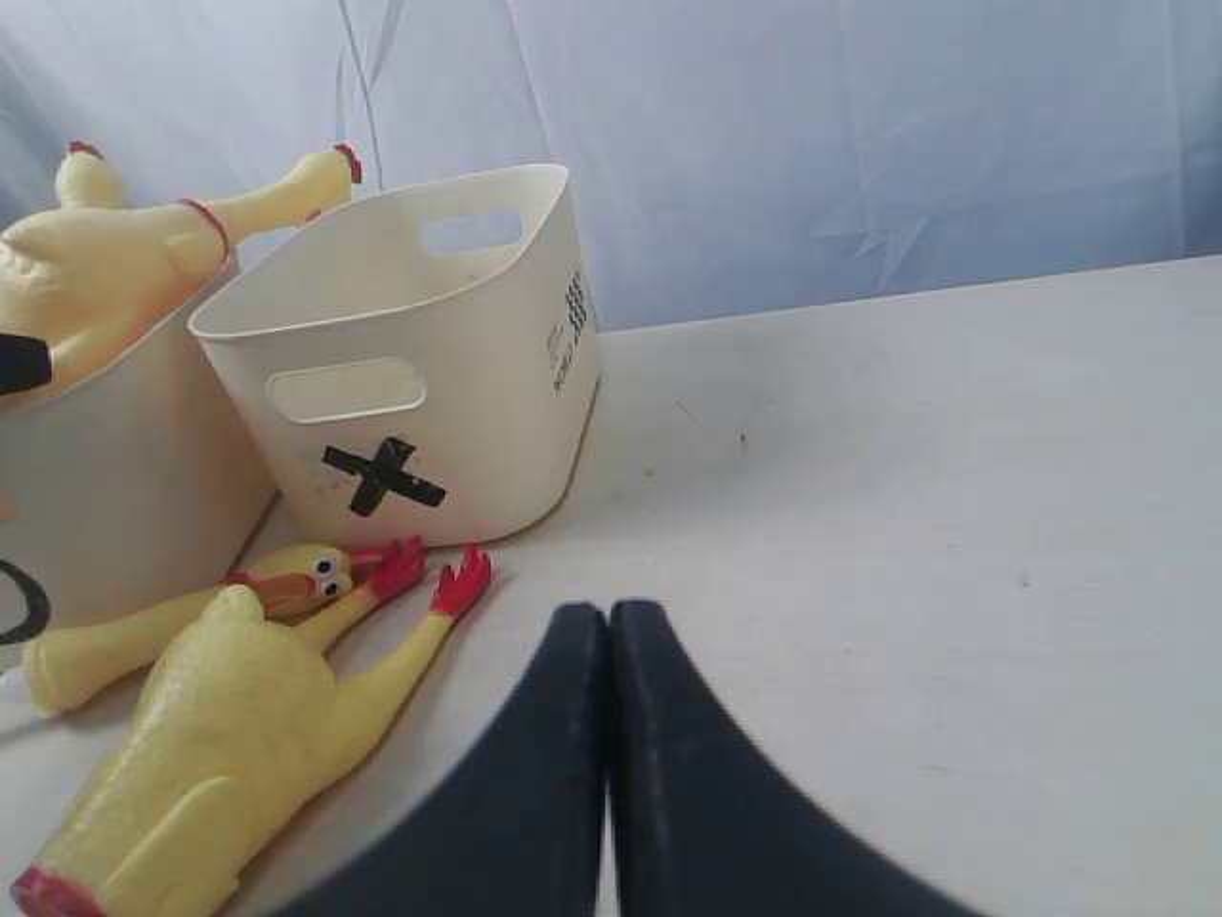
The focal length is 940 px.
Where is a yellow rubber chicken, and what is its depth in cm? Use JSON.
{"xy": [249, 726], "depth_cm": 33.7}
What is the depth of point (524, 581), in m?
0.466
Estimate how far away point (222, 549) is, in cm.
51.8
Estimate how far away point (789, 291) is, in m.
0.807
